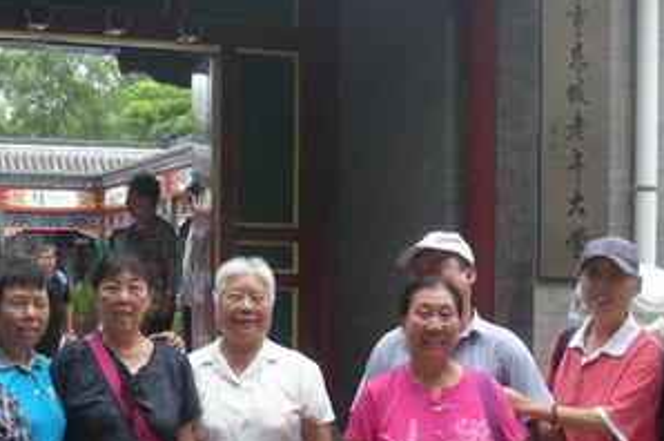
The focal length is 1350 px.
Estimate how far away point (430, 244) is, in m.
3.978
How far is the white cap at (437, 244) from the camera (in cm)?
404.0
